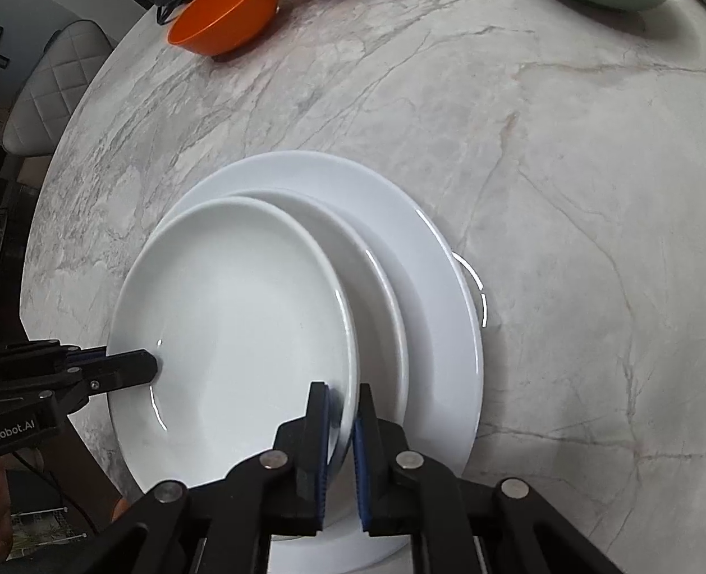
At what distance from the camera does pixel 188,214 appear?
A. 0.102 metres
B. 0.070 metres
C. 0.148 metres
C.
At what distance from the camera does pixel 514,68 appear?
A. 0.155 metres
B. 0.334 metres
A.
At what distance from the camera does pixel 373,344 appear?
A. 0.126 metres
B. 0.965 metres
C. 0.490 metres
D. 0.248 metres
A.
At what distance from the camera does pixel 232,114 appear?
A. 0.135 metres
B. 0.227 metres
B.
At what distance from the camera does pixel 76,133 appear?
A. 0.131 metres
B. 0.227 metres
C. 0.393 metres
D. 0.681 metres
C.
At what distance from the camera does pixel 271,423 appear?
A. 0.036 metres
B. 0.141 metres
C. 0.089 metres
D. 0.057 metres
B.
